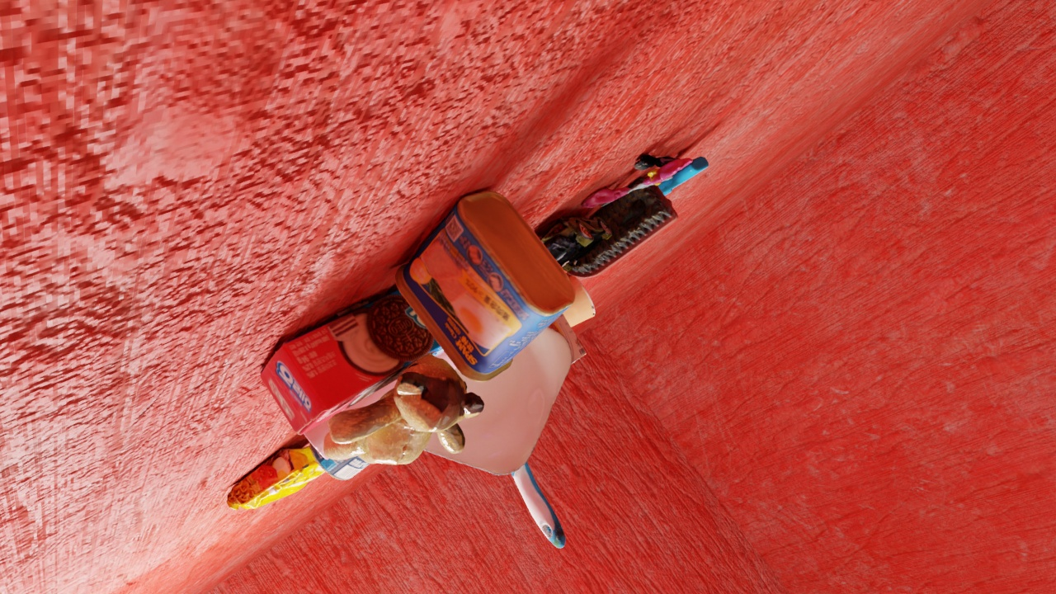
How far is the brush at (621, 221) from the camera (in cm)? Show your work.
Edges: (563, 268), (664, 195)
Actual span parallel to the image plane ≈ 14.6 cm
Span in pixels = √((664 − 563)² + (268 − 195)²) = 125 px
Focal length ≈ 760 px
Depth = focal length × actual span ÷ span in pixels = 760 × 14.6 ÷ 125 = 88.8 cm
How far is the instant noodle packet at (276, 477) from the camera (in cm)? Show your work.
Edges: (229, 506), (312, 449)
Actual span parallel to the image plane ≈ 12.4 cm
Span in pixels = √((312 − 229)² + (506 − 449)²) = 101 px
Depth = focal length × actual span ÷ span in pixels = 760 × 12.4 ÷ 101 = 93.3 cm
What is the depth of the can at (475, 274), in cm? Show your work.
Edges: (435, 229), (530, 343)
Actual span parallel to the image plane ≈ 10.0 cm
Span in pixels = √((530 − 435)² + (343 − 229)²) = 148 px
Depth = focal length × actual span ÷ span in pixels = 760 × 10.0 ÷ 148 = 51.4 cm
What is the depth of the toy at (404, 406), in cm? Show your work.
Edges: (327, 458), (457, 373)
Actual span parallel to the image plane ≈ 11.3 cm
Span in pixels = √((457 − 327)² + (458 − 373)²) = 155 px
Depth = focal length × actual span ÷ span in pixels = 760 × 11.3 ÷ 155 = 55.4 cm
